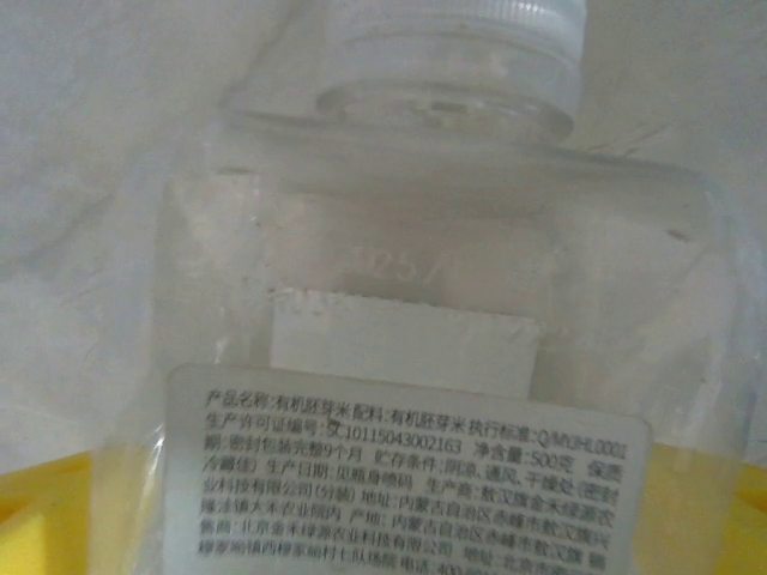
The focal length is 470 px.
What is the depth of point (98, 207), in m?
0.109
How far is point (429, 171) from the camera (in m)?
0.103
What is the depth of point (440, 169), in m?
0.103
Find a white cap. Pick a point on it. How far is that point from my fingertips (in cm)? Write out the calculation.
Where the fingertips would meet: at (380, 467), depth ~ 9.3 cm
White cap: at (499, 48), depth ~ 9.9 cm
Forward = object depth - fingertip depth = 9.9 - 9.3 = 0.6 cm
Right of the fingertips ~ 2.5 cm
Down from the fingertips ~ -8.6 cm
Straight-line distance = sqrt(forward**2 + right**2 + down**2) = sqrt(0.6**2 + 2.5**2 + (-8.6)**2) = 9.0 cm
